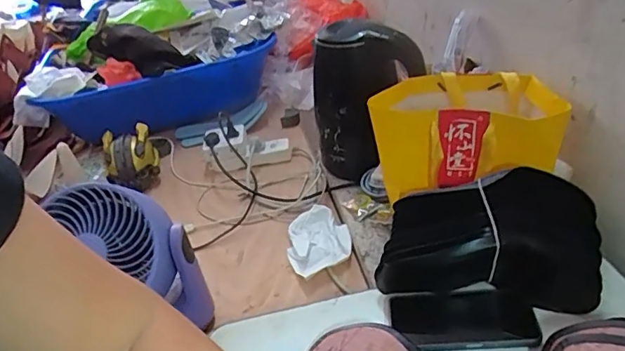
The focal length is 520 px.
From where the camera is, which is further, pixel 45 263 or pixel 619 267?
pixel 619 267

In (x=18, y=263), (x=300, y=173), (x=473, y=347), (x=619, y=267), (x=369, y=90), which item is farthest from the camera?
(x=300, y=173)

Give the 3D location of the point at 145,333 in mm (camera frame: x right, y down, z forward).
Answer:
(-91, 86, 283)

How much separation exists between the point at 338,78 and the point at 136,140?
18.18 inches

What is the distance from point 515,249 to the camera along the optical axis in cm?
57.8

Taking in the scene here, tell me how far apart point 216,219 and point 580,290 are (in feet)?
1.950

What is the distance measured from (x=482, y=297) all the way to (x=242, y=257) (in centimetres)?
38.0

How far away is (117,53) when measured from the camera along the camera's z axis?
113.9 cm

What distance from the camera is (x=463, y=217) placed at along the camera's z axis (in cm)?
63.3

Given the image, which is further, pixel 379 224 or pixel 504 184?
pixel 379 224

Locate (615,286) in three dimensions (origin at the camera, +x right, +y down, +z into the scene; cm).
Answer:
(36.7, 13.4, 62.8)

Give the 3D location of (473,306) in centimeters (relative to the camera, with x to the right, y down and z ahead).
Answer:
(19.9, 16.2, 64.0)

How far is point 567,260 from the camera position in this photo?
1.845 ft

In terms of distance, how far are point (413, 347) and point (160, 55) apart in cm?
83.4

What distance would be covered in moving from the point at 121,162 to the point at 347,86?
0.487m

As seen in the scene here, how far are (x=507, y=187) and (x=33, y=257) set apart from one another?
53.6 centimetres

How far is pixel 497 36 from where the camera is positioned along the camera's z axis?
842mm

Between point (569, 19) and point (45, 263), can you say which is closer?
point (45, 263)

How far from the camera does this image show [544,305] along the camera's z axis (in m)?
0.604

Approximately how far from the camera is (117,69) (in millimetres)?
1122

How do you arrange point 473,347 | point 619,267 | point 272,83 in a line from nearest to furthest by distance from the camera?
point 473,347 < point 619,267 < point 272,83

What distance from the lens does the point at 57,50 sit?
53.35 inches

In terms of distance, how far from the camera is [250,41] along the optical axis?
1180 millimetres
